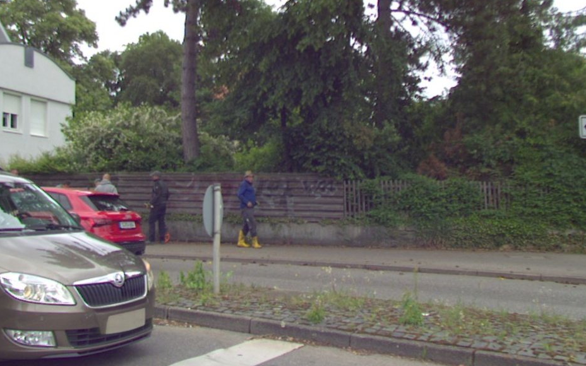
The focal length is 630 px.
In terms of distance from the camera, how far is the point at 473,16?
50.2ft

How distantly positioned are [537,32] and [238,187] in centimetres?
841

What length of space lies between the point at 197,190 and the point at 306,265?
4.64 m

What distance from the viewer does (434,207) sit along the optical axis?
50.5ft

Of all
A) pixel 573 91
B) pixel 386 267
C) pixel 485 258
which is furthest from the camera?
pixel 573 91

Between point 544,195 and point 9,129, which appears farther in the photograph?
point 9,129

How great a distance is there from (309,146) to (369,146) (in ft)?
4.87

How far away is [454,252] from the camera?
49.0ft

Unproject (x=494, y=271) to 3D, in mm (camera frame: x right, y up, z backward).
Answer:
(3513, -1495, -11700)

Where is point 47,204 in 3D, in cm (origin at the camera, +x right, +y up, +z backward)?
(-235, -21, -582)

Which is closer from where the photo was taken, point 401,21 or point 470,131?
point 470,131

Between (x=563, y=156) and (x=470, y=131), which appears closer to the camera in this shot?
(x=563, y=156)

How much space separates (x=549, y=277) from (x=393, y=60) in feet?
19.8

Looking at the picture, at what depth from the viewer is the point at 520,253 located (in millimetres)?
15032

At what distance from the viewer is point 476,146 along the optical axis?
15748 mm

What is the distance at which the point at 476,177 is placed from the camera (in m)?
15.8

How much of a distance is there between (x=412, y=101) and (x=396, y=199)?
4701 millimetres

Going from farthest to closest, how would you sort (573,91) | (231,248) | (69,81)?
(69,81) > (573,91) > (231,248)

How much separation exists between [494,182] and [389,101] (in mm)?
3445

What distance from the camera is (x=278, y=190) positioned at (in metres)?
15.8

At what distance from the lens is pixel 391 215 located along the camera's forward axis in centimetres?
1547

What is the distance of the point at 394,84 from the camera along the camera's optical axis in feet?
50.1

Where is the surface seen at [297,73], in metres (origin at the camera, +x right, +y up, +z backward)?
(0.08, 2.49, -14.73)
